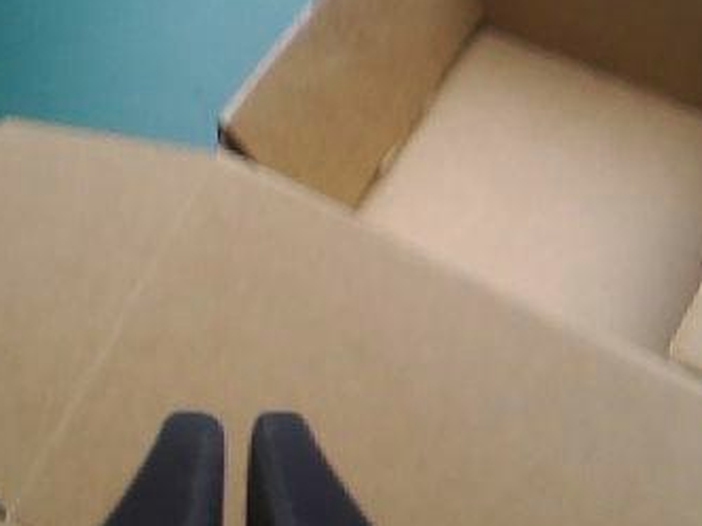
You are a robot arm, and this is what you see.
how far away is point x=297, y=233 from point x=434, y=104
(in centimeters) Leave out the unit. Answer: 20.3
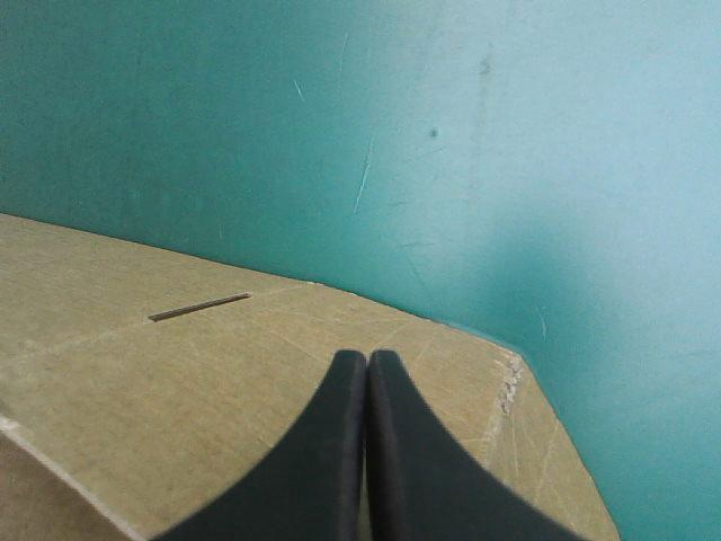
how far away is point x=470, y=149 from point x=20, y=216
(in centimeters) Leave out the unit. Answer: 27.9
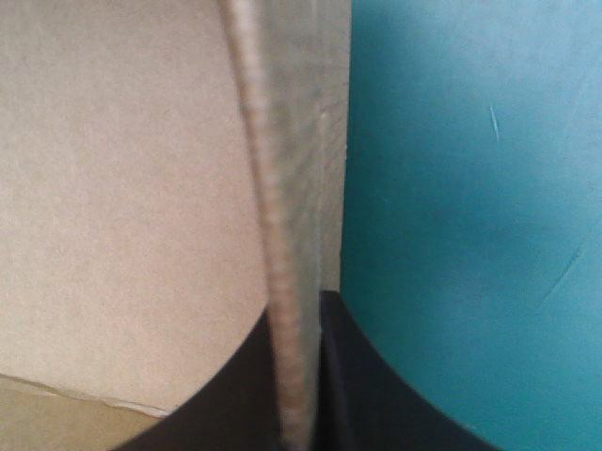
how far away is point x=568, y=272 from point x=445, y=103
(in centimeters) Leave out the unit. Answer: 7.6
